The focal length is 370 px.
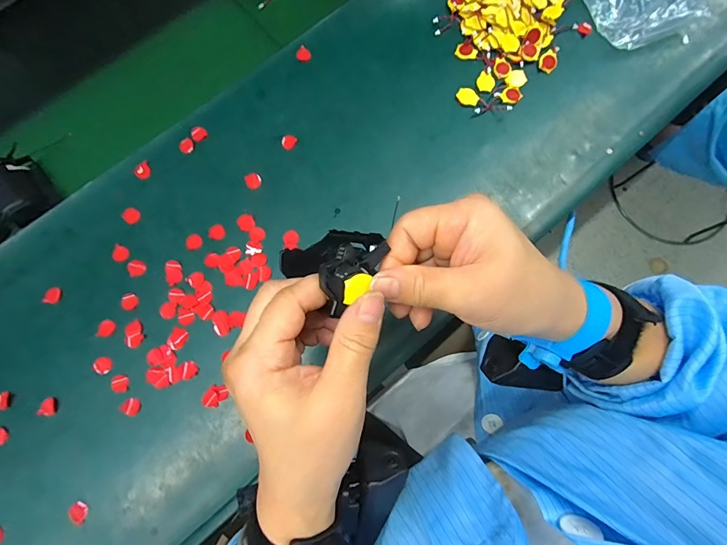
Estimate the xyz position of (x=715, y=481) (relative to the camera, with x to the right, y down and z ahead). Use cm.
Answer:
(18.0, 10.7, 19.2)

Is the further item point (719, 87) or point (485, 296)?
point (719, 87)

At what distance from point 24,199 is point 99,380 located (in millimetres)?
198

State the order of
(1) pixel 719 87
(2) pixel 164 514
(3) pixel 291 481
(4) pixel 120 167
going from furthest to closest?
(1) pixel 719 87 → (4) pixel 120 167 → (2) pixel 164 514 → (3) pixel 291 481

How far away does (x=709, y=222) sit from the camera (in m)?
1.169

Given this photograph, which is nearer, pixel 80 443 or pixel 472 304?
pixel 472 304

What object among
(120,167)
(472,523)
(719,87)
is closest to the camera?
(472,523)

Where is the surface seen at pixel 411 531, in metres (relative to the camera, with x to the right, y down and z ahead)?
(0.030, 0.159, 0.230)

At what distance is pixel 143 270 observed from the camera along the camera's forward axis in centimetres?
38.5

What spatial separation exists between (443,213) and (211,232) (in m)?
0.275

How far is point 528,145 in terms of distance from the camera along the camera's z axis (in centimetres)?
41.5

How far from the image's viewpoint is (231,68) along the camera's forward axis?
45.6cm

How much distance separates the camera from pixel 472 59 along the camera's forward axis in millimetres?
438

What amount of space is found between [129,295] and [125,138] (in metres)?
0.204

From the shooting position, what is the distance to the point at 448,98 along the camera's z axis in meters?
0.425

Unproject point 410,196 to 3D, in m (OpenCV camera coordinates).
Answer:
(0.050, -0.081, 0.400)

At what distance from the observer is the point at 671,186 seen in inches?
46.13

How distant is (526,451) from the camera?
24.2cm

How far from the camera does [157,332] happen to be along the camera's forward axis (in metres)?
0.370

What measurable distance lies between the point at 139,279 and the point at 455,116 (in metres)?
0.381

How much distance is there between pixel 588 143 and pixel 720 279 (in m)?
1.147

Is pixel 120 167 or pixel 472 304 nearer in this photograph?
pixel 472 304

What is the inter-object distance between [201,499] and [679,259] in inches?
55.67
